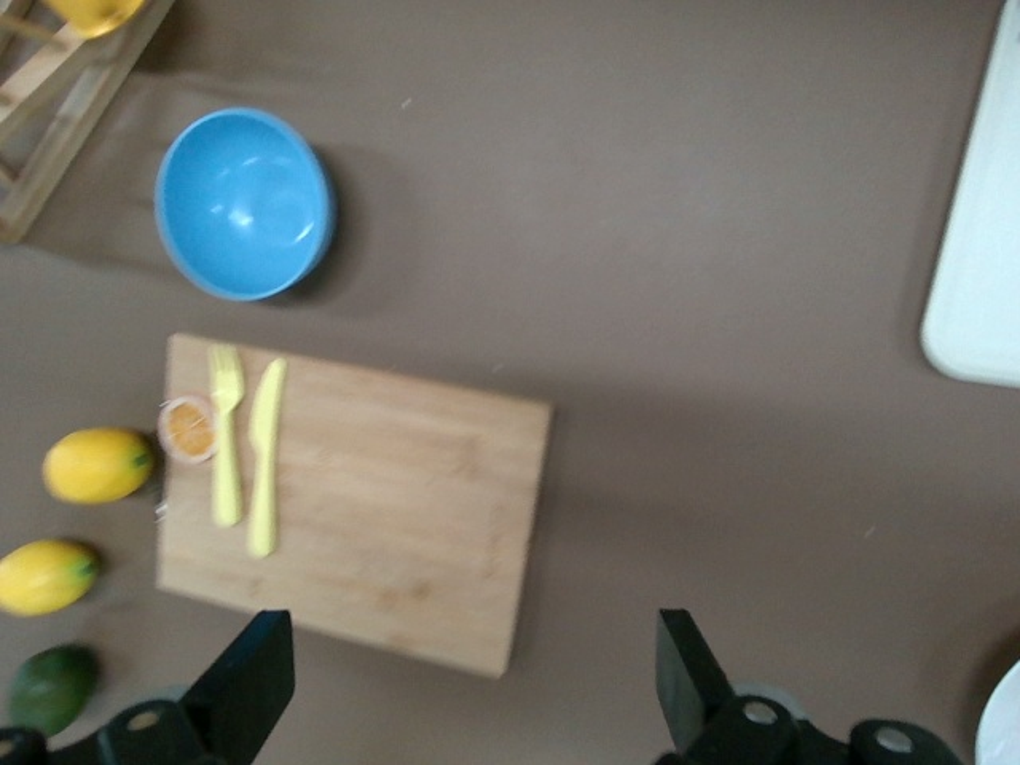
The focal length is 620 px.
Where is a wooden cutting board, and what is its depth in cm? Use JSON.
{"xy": [408, 477], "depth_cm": 51.0}
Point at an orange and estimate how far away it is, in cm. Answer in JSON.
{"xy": [185, 418], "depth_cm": 53.4}
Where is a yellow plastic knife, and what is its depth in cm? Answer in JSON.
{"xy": [263, 429], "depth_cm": 51.9}
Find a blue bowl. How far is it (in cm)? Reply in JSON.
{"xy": [246, 215], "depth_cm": 49.7}
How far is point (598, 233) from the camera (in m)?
0.462
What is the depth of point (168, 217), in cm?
46.9
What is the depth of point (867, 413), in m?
0.449
